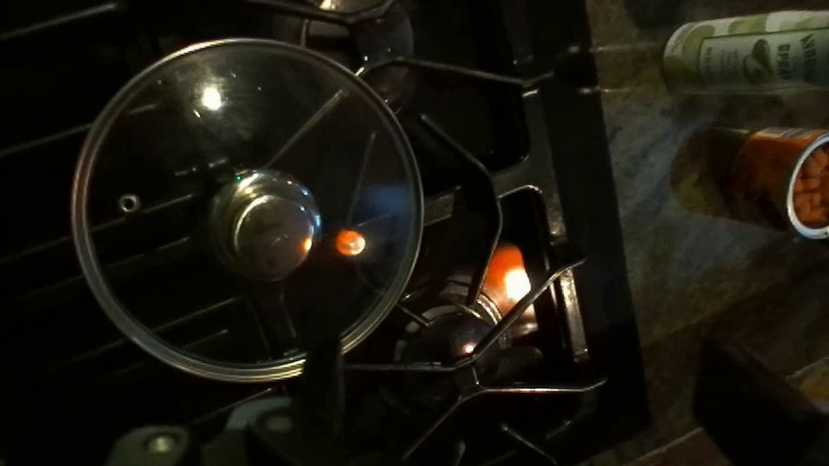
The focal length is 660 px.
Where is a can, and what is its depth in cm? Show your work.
Position in the image: (776, 148)
Edges: (778, 228), (806, 129)
Apparent span = √((806 − 778)² + (228 − 129)²) = 103 px
Actual span ≈ 8.1 cm
Distance from the camera = focal length × actual span ÷ apparent span = 660 × 8.1 ÷ 103 = 51.9 cm
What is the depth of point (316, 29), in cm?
38.6
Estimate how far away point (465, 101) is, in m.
0.465
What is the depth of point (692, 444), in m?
0.633
